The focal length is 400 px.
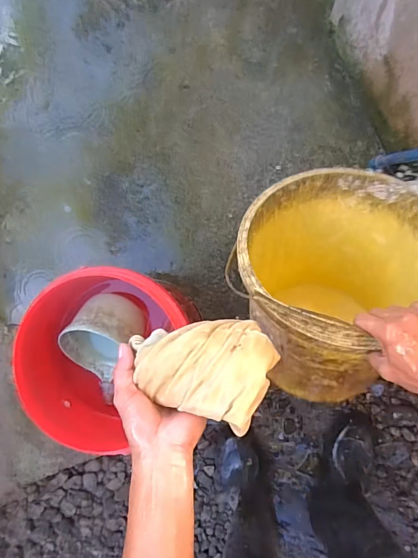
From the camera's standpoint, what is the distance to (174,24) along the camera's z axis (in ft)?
3.053

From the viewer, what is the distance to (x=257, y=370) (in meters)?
0.329

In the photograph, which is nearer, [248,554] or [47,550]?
[248,554]

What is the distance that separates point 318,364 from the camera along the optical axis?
545mm

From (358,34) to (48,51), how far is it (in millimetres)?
709

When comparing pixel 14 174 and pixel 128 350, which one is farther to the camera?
pixel 14 174

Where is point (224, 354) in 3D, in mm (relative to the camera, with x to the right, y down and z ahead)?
(13, 64, 336)

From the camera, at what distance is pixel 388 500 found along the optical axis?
948 millimetres

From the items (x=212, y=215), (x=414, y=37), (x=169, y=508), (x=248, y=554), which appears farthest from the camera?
(x=212, y=215)

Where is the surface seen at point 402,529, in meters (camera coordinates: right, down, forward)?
(0.462, 0.598, 0.944)

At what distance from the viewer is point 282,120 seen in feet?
2.903

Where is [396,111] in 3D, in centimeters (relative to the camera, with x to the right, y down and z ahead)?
(35.5, -31.8, 74.8)

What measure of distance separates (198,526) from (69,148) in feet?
3.206

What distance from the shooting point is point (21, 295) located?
0.957m

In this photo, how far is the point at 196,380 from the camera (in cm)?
33.1

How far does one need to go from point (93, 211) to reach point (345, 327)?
69.6 cm

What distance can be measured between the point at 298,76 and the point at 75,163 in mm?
549

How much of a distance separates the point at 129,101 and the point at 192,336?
0.770 metres

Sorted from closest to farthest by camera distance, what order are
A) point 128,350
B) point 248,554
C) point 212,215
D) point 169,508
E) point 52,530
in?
point 169,508, point 128,350, point 248,554, point 212,215, point 52,530

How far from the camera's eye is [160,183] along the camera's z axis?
92.4 centimetres

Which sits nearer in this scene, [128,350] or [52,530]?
[128,350]

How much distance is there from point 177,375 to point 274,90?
2.509ft

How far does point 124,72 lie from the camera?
93.2 centimetres
